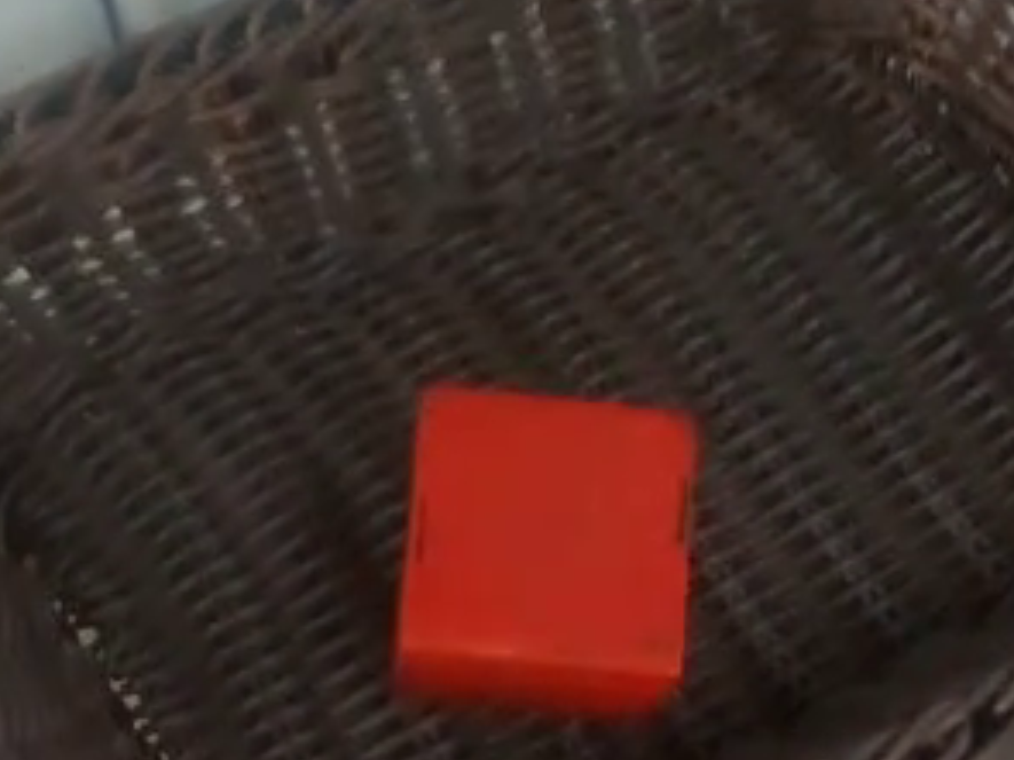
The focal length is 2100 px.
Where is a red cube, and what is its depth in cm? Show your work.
Position in the image: (544, 558)
Edges: (534, 706), (564, 401)
Size in the image = √((564 - 534)² + (706 - 401)²) = 306 px
Physical size ≈ 5.5 cm
Depth = focal length × physical size / size in the image = 2100 × 5.5 / 306 = 37.7 cm
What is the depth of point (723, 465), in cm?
43.6
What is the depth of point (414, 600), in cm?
36.6
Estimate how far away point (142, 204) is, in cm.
40.8
